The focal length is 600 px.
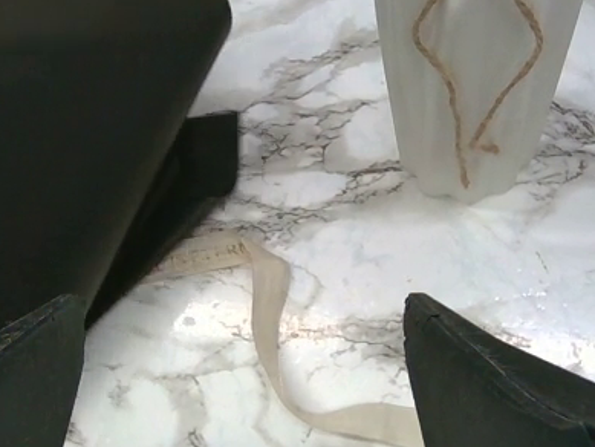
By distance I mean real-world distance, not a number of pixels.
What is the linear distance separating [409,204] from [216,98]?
0.160m

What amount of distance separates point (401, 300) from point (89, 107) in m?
0.208

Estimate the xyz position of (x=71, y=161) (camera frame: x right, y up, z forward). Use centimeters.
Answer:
(-11.9, 3.3, 31.1)

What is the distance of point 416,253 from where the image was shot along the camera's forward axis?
37.0 centimetres

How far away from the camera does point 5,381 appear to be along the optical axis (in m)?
0.101

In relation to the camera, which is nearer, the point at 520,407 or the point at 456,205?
the point at 520,407

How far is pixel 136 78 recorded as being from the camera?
30.8cm

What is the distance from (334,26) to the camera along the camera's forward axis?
43.1cm

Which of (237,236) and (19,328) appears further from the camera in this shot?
(237,236)

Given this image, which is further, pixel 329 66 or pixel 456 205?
pixel 329 66

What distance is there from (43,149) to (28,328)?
0.211m

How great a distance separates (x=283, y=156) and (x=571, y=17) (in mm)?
218

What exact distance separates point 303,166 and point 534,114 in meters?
0.159

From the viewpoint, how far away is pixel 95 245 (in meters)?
0.338

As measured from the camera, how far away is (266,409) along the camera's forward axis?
0.362m

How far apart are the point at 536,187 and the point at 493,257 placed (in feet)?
0.165

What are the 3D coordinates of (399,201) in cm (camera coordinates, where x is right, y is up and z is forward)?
(6.4, 1.4, 38.2)

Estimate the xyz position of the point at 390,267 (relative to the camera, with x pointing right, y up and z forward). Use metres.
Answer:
(0.057, -0.027, 0.371)

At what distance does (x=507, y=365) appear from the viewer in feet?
0.317

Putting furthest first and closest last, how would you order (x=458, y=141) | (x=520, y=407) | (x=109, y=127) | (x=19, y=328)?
(x=109, y=127), (x=458, y=141), (x=19, y=328), (x=520, y=407)

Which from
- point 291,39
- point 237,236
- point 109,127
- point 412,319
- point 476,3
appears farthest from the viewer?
point 291,39

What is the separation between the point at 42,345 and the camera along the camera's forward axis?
0.387 feet

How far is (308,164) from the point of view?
40.4cm
